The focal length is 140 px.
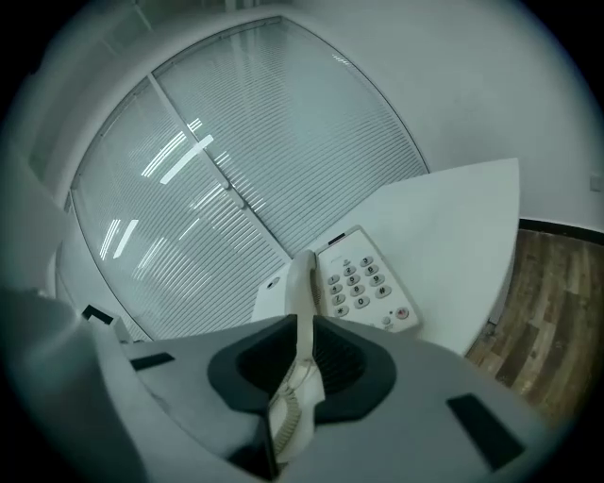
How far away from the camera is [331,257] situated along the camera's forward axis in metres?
0.262

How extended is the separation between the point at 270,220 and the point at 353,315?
21.57 inches

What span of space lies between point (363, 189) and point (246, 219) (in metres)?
0.593

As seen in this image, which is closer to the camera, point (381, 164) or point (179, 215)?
point (179, 215)

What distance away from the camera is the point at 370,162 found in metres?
0.664

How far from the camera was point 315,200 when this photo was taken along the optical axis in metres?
0.649

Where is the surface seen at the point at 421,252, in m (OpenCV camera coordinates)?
(0.197, 0.017, 0.199)

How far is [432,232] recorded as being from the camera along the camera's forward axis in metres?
0.211

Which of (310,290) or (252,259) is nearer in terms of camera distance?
(310,290)

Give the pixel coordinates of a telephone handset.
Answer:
[304, 331]

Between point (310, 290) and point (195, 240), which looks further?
point (195, 240)

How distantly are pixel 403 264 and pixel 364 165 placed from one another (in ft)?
2.131

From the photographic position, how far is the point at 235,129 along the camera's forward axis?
52.9 centimetres

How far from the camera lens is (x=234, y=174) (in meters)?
0.566

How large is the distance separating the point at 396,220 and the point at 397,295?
0.267 meters

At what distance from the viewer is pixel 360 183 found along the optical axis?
26.46 inches

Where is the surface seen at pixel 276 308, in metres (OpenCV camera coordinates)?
(-0.074, 0.180, 0.360)

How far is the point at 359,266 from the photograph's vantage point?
20.7 cm
